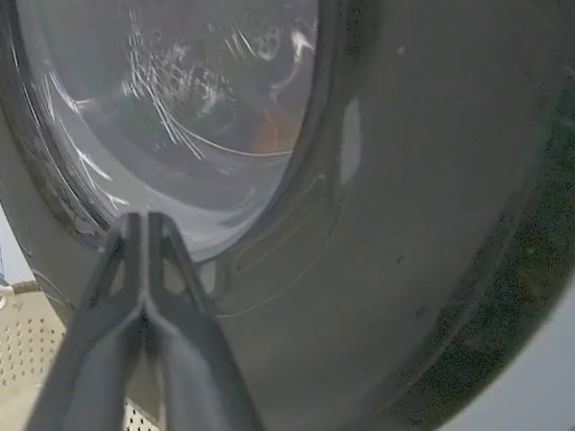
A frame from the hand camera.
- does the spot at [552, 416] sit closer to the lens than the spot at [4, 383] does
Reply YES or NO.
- YES
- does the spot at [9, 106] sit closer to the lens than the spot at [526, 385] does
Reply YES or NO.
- NO
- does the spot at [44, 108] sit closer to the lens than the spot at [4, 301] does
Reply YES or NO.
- YES
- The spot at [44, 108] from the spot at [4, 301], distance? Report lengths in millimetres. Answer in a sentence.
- The distance separating the spot at [44, 108] and the spot at [4, 301] is roughly 222 mm.
